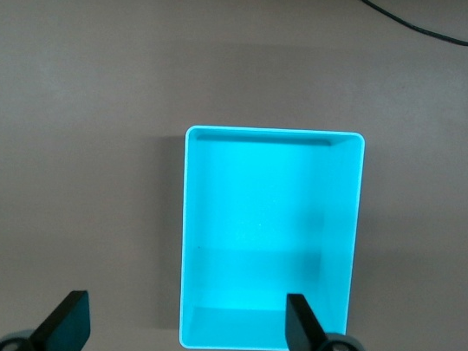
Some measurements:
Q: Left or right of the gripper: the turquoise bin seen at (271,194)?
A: right
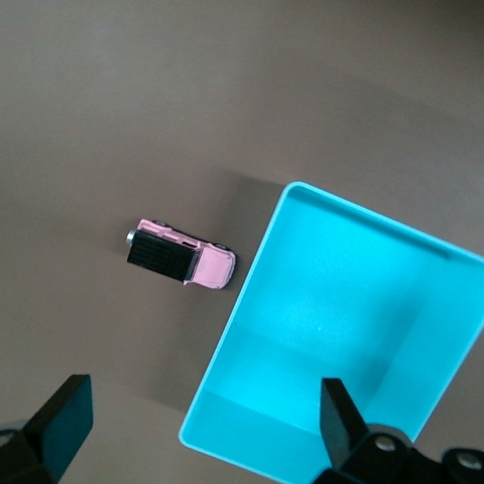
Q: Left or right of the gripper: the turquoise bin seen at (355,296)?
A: right
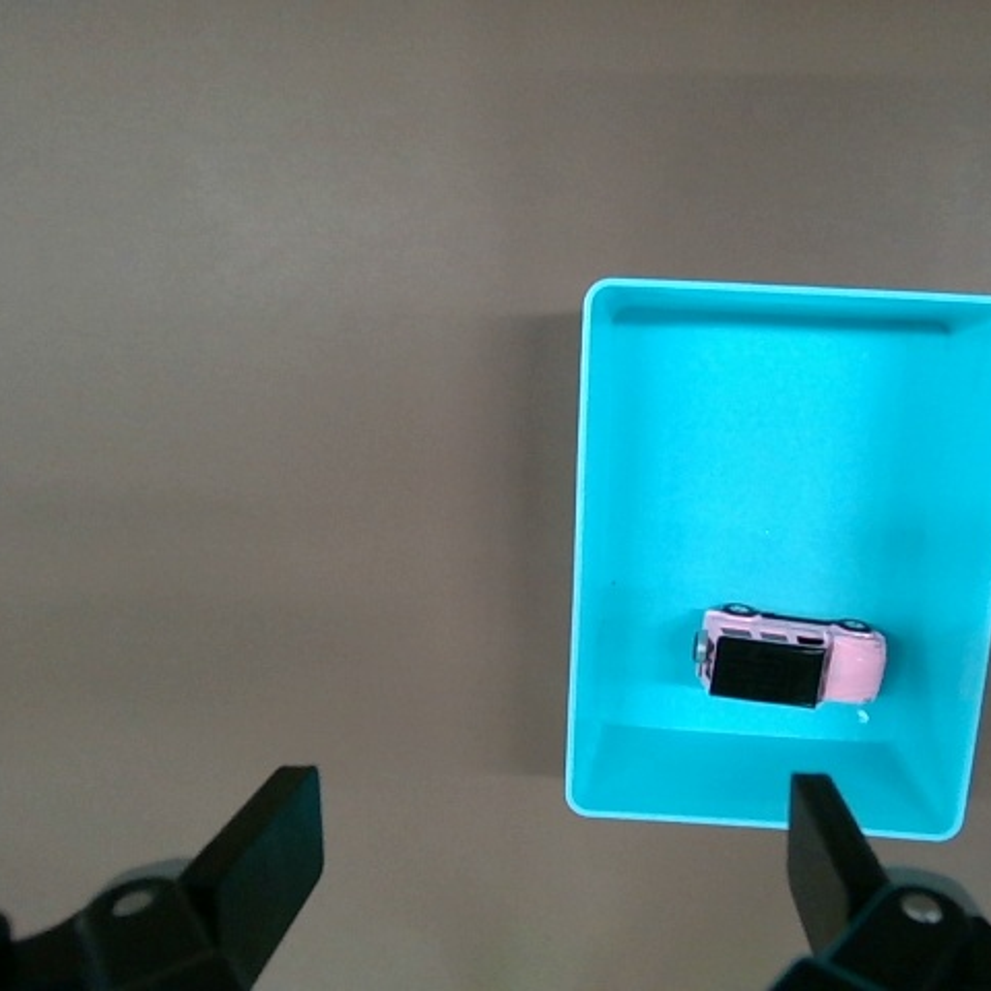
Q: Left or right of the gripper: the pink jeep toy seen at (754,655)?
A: right
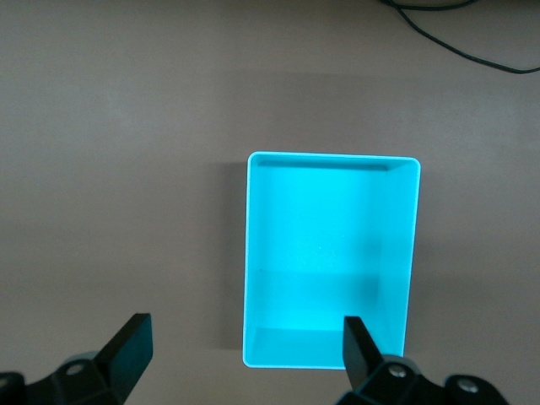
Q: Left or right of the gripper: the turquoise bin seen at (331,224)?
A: right
